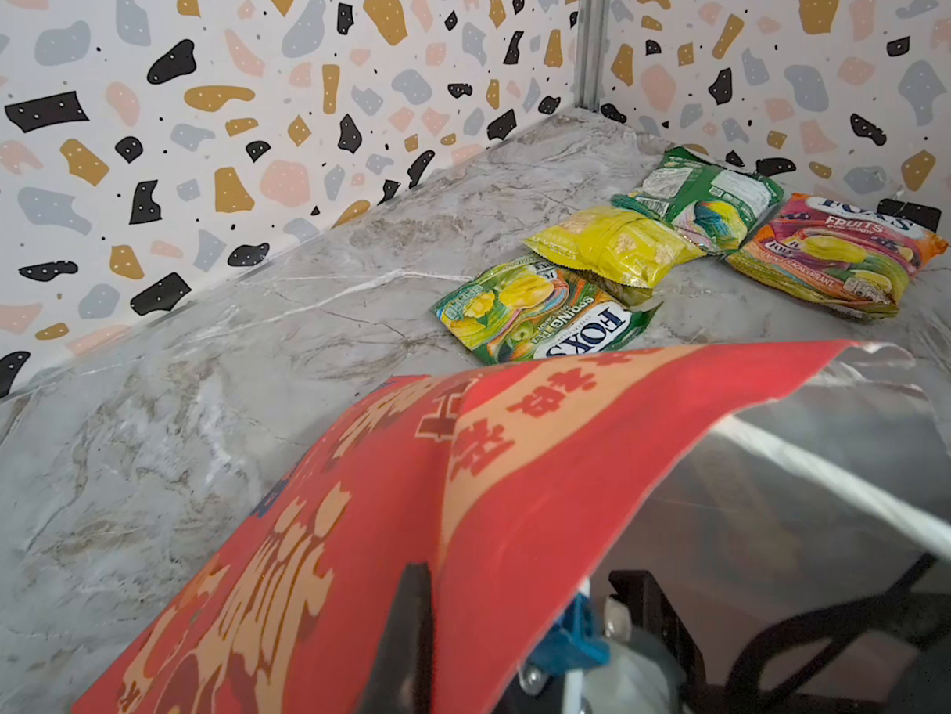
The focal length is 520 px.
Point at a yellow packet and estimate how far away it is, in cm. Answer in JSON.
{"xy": [617, 243], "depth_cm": 47.9}
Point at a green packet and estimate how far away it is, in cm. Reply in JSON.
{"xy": [533, 308], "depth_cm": 45.8}
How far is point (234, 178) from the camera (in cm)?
55.9
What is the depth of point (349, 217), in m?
0.669
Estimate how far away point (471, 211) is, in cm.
61.6
